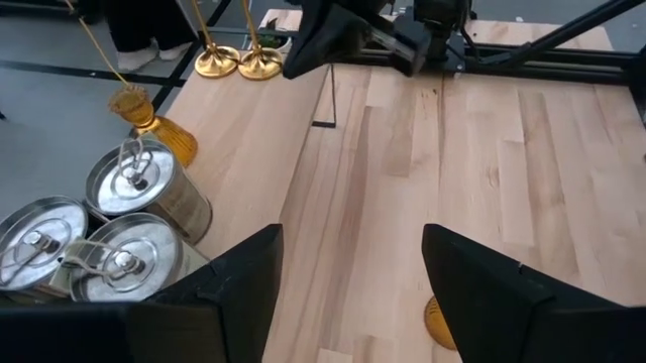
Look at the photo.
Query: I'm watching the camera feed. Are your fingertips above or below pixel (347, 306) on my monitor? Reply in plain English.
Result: The fingertips appear above pixel (347, 306) in the 2D image.
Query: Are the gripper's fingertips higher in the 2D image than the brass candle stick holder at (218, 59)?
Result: No.
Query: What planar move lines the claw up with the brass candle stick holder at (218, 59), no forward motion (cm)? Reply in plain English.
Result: 16.7 cm to the left and 6.5 cm up to line up with the brass candle stick holder at (218, 59).
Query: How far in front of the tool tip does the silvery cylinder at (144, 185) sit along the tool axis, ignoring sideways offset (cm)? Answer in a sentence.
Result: That'd be 15.3 cm.
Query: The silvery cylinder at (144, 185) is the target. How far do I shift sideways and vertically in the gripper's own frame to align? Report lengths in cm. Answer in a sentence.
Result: The sideways and vertical offset from the gripper's axis to the silvery cylinder at (144, 185) is 15.9 cm to the left and 3.6 cm down.
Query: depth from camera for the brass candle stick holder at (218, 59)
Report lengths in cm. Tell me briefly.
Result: 47.3 cm from the camera.
